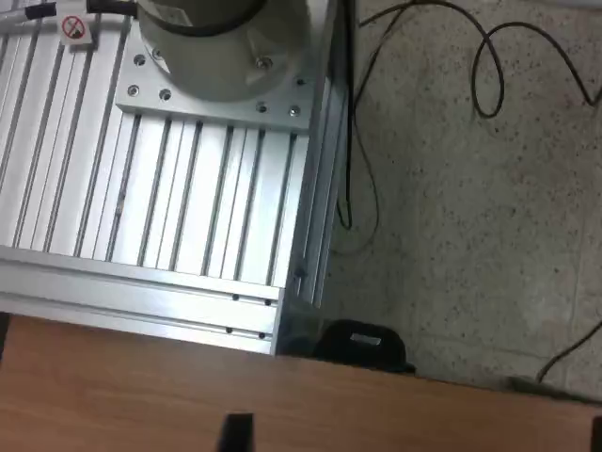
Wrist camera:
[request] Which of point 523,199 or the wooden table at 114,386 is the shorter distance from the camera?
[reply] The wooden table at 114,386
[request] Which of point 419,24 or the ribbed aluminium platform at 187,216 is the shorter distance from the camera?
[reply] The ribbed aluminium platform at 187,216
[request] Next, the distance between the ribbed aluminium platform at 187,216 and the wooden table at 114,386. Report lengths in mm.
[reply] 189 mm
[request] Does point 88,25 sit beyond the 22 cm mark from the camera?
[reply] Yes
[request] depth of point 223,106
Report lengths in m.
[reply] 0.510 m
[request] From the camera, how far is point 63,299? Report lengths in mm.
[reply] 523 mm
